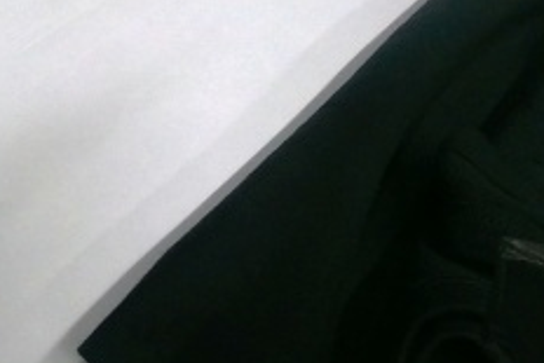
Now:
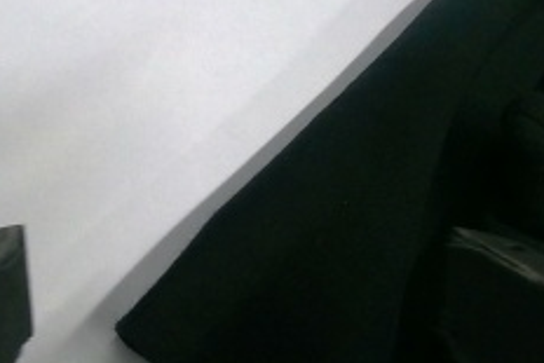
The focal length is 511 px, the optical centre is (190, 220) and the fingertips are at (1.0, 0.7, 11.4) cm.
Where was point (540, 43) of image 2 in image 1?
[492, 75]
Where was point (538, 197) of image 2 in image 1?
[460, 229]
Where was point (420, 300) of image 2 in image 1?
[355, 327]
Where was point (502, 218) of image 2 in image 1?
[431, 247]
